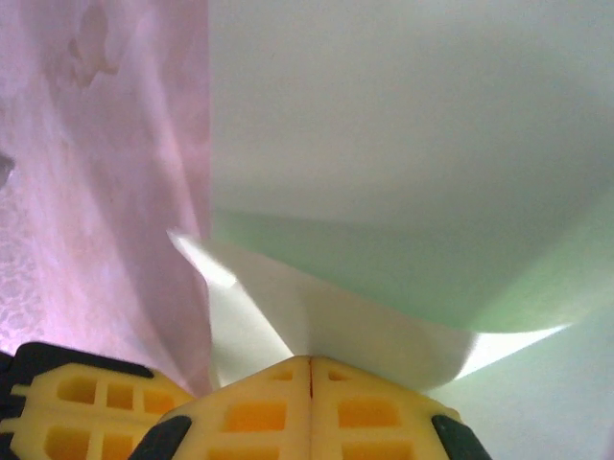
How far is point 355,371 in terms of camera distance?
0.081 m

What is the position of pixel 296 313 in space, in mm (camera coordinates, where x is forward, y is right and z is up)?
(94, -3, -20)

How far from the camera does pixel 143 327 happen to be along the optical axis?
157mm

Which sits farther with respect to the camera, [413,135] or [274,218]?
[274,218]

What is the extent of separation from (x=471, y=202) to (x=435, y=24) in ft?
0.100

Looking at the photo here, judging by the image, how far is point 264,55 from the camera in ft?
0.291

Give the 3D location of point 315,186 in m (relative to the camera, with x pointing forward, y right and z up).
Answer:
(0.085, 0.002, 0.011)

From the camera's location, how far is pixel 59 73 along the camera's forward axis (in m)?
0.172

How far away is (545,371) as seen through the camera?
0.198 ft

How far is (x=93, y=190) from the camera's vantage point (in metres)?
0.168

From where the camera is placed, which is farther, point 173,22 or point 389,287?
point 173,22

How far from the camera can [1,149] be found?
10.30 inches

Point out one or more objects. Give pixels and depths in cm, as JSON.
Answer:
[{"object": "sheet", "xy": [404, 145], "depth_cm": 7.0}]

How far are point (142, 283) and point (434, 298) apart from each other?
0.121 m

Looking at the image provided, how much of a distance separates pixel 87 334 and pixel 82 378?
0.111 metres

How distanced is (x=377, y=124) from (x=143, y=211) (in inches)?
4.00

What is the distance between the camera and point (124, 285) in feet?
0.535

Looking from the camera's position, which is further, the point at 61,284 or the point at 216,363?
the point at 61,284
